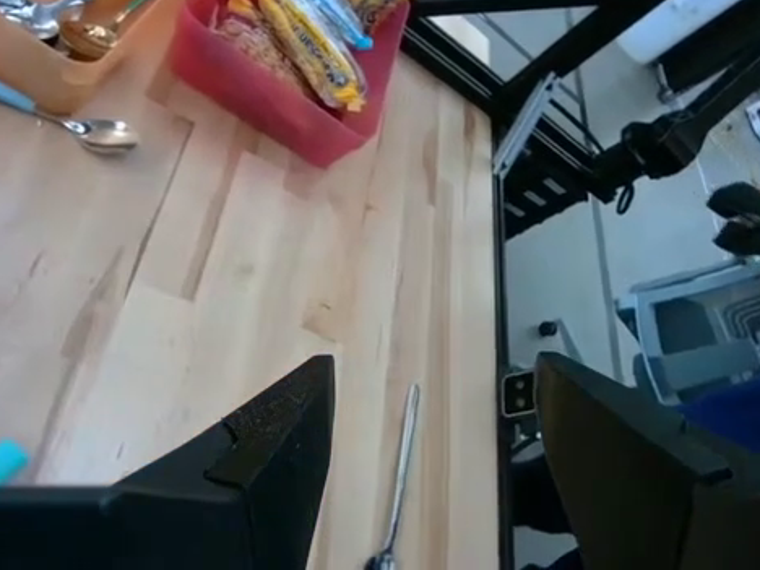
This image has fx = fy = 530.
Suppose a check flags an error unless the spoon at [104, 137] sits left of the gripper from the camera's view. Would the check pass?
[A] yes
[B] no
A
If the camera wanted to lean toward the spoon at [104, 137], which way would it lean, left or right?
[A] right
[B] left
B
